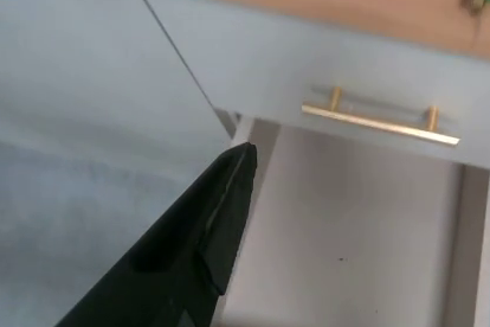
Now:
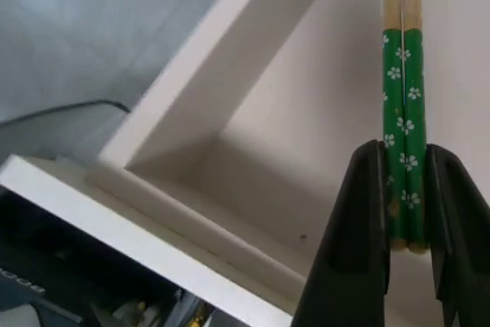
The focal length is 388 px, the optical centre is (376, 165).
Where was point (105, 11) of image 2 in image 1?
[103, 239]
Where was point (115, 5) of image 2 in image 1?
[109, 231]
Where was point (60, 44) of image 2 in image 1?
[73, 279]
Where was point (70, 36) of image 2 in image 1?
[79, 270]
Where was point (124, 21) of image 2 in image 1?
[120, 241]
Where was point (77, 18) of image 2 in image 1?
[82, 253]
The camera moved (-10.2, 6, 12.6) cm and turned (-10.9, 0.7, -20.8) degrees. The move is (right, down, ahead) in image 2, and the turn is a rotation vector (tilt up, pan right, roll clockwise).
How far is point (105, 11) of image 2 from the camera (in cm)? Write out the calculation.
Same point in image 1: (103, 239)
Lens distortion: small
Without the rotation = (103, 239) rotated by (10.9, -0.7, 20.8) degrees = (99, 63)
Disparity in y = 63 - 11 = 52 px
Pixels from centre = 63 - 165 = -102 px
Depth = (focal length * move down - pixels from centre * move ahead) / disparity = (388 * 6 - (-102) * 12.6) / 52 = (2328 - (-1285.2)) / 52 = 3613.2 / 52 = 69.5 cm
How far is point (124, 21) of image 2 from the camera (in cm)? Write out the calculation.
Same point in image 1: (120, 241)
Lens distortion: small
Without the rotation = (120, 241) rotated by (10.9, -0.7, 20.8) degrees = (115, 71)
Disparity in y = 71 - 21 = 50 px
Pixels from centre = 71 - 165 = -94 px
Depth = (focal length * move down - pixels from centre * move ahead) / disparity = (388 * 6 - (-94) * 12.6) / 50 = (2328 - (-1184.4)) / 50 = 3512.4 / 50 = 70.2 cm
